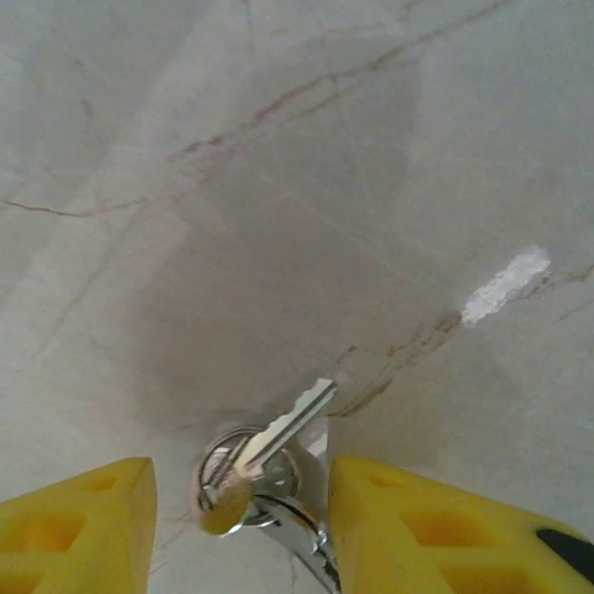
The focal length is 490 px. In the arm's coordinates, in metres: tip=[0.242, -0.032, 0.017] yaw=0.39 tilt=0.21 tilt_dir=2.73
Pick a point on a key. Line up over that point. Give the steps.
Key: pixel (277, 434)
Where the gripper would land: (240, 481)
Error right in the image: about 0.006 m
Error up in the image: about 0.010 m
Image right, in the arm's axes = (cos(yaw), sin(yaw)) = (cos(0.39), sin(0.39)) = (0.925, 0.380)
Image up, in the arm's axes = (-sin(yaw), cos(yaw)) = (-0.380, 0.925)
Move = error right * image right + error up * image up = 0.006 * (0.925, 0.380) + 0.010 * (-0.380, 0.925) = (0.002, 0.012) m
New position = tip + move = (0.242, -0.032) + (0.002, 0.012) = (0.244, -0.020) m
Length of the move = sqrt(0.002^2 + 0.012^2) = 0.012 m
Lined up already (within 0.02 m)? 0.012 < 0.02, so yes
